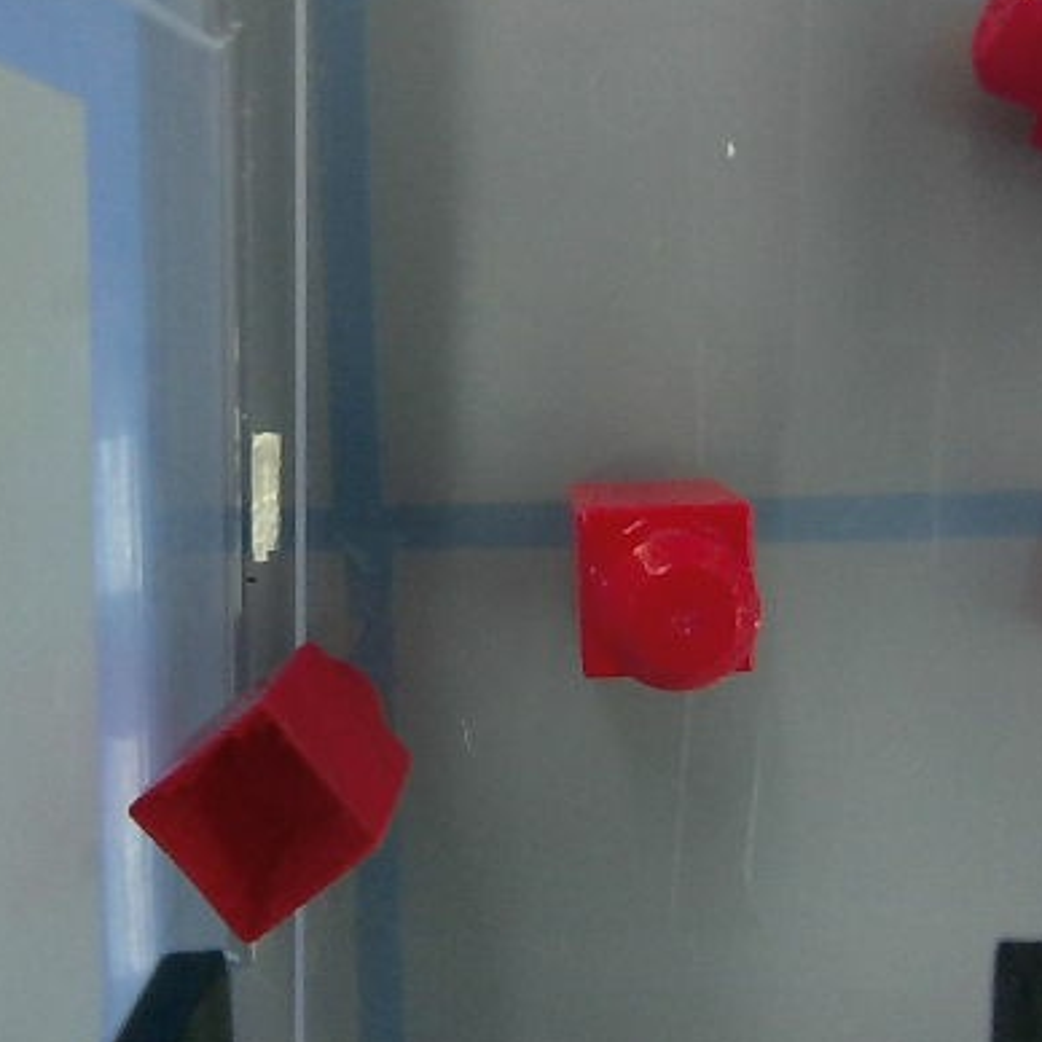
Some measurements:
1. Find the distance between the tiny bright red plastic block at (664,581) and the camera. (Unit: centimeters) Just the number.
20.8
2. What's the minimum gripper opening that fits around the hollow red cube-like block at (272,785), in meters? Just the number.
0.033
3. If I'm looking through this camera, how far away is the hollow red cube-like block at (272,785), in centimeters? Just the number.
21.3
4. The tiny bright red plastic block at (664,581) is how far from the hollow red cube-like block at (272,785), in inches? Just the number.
3.0
